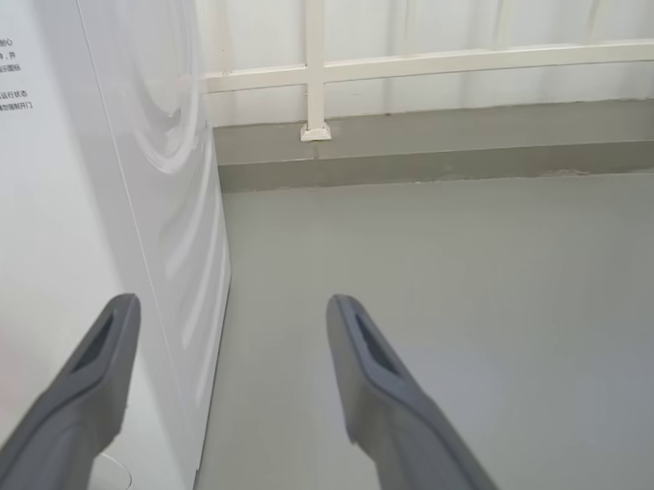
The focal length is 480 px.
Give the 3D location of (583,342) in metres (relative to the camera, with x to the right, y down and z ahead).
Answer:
(0.324, 0.125, 0.697)

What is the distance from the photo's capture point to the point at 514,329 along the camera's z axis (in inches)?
28.25

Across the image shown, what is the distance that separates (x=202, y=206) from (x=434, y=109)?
811 millimetres

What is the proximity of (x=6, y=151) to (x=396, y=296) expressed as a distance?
24.44 inches

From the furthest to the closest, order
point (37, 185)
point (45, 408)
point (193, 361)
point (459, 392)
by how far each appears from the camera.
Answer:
point (459, 392) → point (193, 361) → point (37, 185) → point (45, 408)

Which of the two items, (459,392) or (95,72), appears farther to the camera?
(459,392)

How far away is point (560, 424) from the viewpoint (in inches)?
23.29

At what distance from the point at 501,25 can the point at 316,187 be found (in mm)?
482

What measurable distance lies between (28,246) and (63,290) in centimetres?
4.0

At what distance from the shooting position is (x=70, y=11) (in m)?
0.231

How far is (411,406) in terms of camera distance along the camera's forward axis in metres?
0.076

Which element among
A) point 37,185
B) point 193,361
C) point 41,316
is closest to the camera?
point 37,185

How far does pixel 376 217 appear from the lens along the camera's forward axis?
0.957m

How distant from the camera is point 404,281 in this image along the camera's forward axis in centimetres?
79.9

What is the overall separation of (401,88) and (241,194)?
45.5 centimetres

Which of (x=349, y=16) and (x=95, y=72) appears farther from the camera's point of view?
(x=349, y=16)

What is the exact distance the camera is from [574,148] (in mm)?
1052

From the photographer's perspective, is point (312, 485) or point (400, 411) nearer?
point (400, 411)

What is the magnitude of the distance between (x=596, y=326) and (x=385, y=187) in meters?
0.470

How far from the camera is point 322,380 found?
627mm

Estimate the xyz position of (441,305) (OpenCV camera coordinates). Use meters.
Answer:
(0.163, 0.088, 0.754)

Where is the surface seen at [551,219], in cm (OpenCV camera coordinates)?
(39.0, -4.7, 94.5)

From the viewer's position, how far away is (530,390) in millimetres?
630
